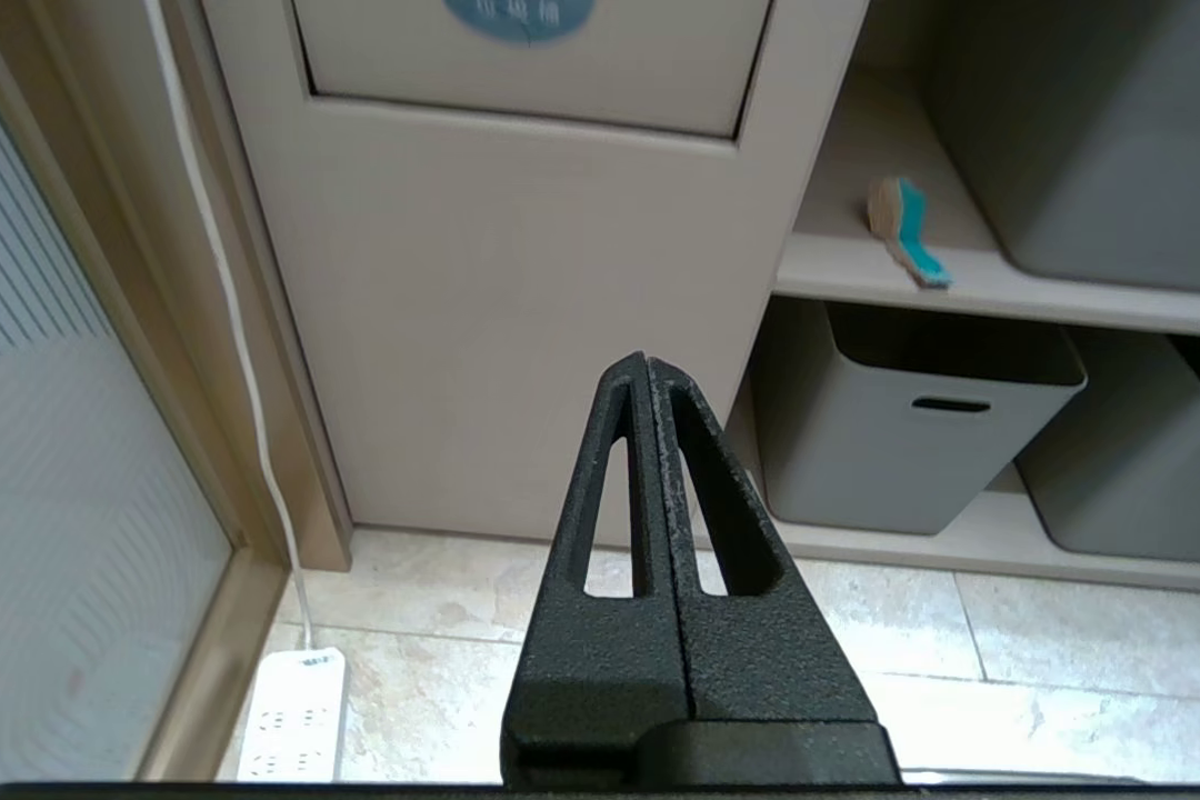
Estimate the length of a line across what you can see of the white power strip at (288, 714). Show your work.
True size ≈ 9.8 cm
Opposite edges: (250, 708), (344, 723)
Apparent size = sqrt((344 - 250)^2 + (723 - 708)^2) = 95 px
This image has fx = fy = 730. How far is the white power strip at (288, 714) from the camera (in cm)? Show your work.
Depth = focal length * true size / apparent size = 730 * 9.8 / 95 = 75.3 cm
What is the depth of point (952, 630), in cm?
89.7
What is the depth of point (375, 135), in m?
0.510
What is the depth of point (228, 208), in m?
0.512
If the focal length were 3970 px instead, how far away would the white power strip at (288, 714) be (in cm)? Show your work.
Depth = focal length * true size / apparent size = 3970 * 9.8 / 95 = 409.5 cm
